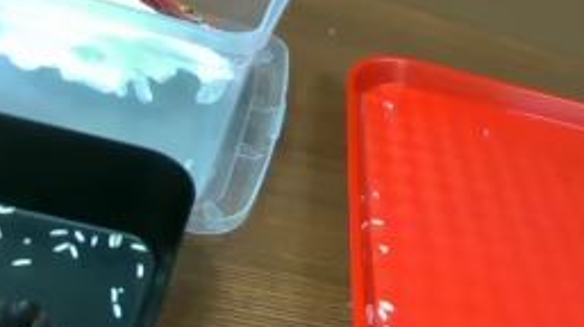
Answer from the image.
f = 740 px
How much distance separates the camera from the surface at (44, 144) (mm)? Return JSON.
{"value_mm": 317}
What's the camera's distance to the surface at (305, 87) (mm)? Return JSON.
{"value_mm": 472}
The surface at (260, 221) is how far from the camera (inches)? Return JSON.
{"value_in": 14.5}
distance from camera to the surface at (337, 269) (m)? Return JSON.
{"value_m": 0.355}
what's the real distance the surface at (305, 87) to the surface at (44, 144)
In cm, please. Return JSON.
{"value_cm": 19.2}
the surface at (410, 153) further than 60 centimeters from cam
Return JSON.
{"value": false}
